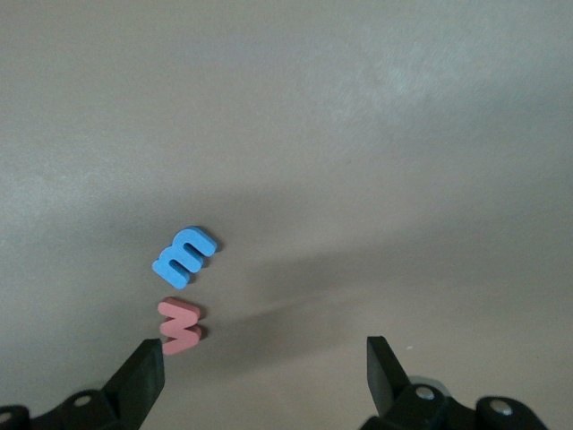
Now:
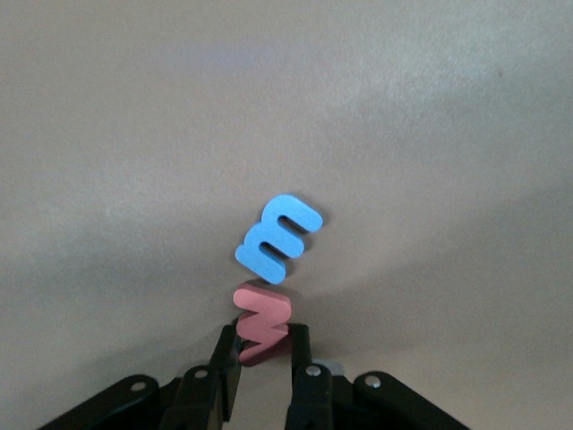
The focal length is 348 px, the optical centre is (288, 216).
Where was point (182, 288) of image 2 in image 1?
[113, 285]
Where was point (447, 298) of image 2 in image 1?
[300, 310]
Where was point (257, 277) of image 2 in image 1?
[168, 283]
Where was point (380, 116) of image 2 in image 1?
[263, 180]
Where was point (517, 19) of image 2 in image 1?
[362, 126]
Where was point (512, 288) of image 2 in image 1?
[346, 307]
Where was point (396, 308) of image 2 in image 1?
[265, 313]
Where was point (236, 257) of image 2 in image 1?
[153, 268]
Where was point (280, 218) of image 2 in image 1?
[186, 244]
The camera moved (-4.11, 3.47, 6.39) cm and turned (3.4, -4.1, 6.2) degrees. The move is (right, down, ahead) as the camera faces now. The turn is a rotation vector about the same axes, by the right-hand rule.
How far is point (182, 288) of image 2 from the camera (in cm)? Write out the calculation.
Match in image 1: (113, 285)
Lens distortion: small
Without the rotation = (113, 285) rotated by (-3.4, 4.1, -6.2) degrees = (150, 321)
Parallax in y = 321 - 288 = 33 px
Pixels from centre = 321 - 216 = 105 px
Depth = (focal length · move down - pixels from centre · move ahead) / parallax = (348 · 3.47 - 105 · 6.39) / 33 = (1207.56 - 670.95) / 33 = 536.61 / 33 = 16.3 cm
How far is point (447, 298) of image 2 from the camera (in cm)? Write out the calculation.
Match in image 1: (300, 310)
Lens distortion: small
Without the rotation = (300, 310) rotated by (-3.4, 4.1, -6.2) degrees = (337, 330)
Parallax in x = 337 - 447 = -110 px
Pixels from centre = 337 - 288 = 49 px
Depth = (focal length · move right - pixels from centre · move ahead) / parallax = (348 · (-4.11) - 49 · 6.39) / (-110) = (-1430.28 - 313.11) / (-110) = -1743.39 / (-110) = 15.8 cm
